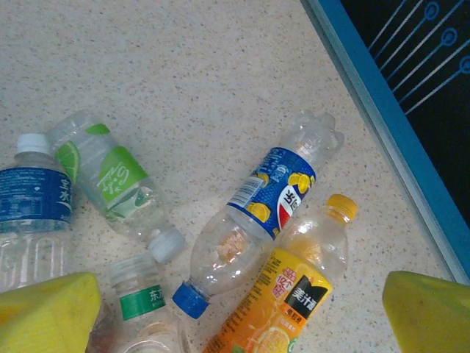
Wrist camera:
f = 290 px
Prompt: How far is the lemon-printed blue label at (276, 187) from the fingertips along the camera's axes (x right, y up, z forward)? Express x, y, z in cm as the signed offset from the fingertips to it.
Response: (3.5, 2.7, 16.9)

